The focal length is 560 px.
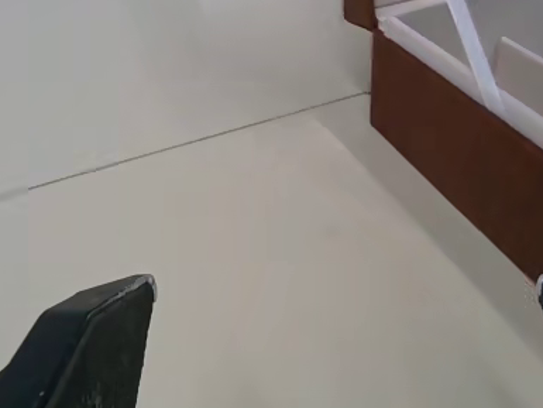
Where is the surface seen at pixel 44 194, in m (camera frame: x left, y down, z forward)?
(0.118, -0.005, 0.297)

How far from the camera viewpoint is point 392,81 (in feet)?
0.875

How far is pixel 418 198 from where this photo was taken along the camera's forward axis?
25.4 cm

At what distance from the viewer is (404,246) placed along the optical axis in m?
0.234

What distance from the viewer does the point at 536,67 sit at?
0.275m

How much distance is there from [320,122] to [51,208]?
14.8 centimetres

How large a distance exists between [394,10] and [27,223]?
209 millimetres

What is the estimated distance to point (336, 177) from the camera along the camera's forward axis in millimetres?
276

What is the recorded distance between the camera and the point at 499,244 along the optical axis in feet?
0.725

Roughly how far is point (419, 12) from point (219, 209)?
5.34 inches

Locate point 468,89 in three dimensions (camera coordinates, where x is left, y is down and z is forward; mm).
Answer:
(-78, -45, 219)

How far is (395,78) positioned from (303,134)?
63 millimetres

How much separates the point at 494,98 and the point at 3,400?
0.194 m

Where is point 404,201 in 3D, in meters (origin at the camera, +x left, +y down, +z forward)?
(-0.061, -0.001, 0.253)

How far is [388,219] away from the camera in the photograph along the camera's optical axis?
24.8 cm

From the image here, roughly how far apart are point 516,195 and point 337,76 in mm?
169

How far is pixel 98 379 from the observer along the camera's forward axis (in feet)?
0.238

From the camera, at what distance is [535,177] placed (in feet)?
0.637
